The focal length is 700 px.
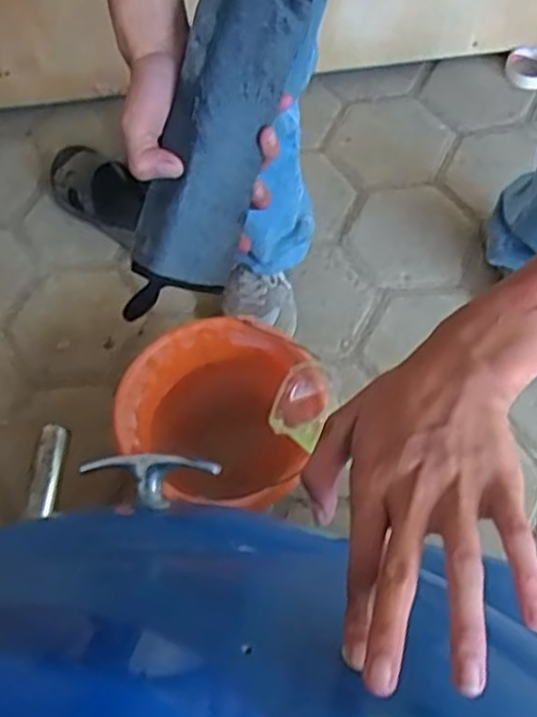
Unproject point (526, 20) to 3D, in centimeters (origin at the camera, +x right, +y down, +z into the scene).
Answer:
(42.7, -55.7, 114.3)

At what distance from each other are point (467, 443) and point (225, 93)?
0.904 ft

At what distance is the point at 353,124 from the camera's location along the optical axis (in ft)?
3.929

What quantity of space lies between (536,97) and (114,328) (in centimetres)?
80.5

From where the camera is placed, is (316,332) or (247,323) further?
(316,332)

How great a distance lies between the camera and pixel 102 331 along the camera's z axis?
3.475ft

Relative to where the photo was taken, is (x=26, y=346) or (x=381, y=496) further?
(x=26, y=346)

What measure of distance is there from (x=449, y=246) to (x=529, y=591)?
2.739 ft

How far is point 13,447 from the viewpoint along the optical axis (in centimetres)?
98.0

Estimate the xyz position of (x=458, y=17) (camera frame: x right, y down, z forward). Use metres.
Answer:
(0.321, -0.577, 1.173)

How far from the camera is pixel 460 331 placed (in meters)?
0.369

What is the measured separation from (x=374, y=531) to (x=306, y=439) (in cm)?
42.4

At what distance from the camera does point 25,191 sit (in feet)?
3.900

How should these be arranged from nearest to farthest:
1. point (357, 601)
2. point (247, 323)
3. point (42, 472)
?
point (357, 601), point (42, 472), point (247, 323)

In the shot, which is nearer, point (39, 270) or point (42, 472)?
point (42, 472)

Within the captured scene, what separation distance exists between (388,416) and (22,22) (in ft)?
3.210

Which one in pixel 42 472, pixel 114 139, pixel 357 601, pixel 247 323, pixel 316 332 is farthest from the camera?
pixel 114 139

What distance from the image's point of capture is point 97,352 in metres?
1.045

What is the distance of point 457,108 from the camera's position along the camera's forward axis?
120.2 cm

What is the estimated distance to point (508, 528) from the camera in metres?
0.322

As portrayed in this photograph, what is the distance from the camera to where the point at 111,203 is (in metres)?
1.089

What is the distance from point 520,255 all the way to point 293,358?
0.342m

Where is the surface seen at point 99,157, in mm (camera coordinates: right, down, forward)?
(-276, -328, 1142)
